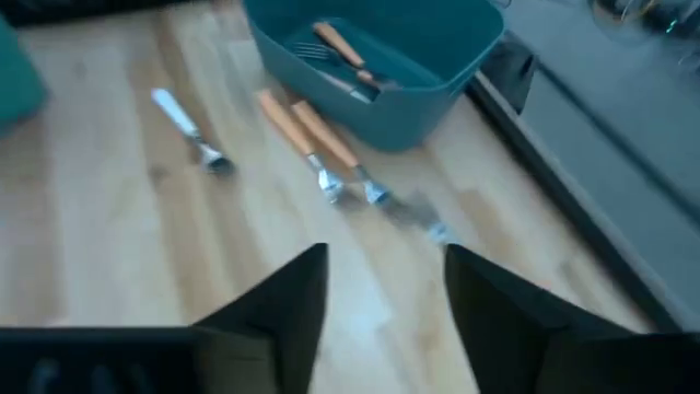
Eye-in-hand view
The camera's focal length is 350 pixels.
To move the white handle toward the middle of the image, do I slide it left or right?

right

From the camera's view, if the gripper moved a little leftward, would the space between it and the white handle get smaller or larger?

smaller

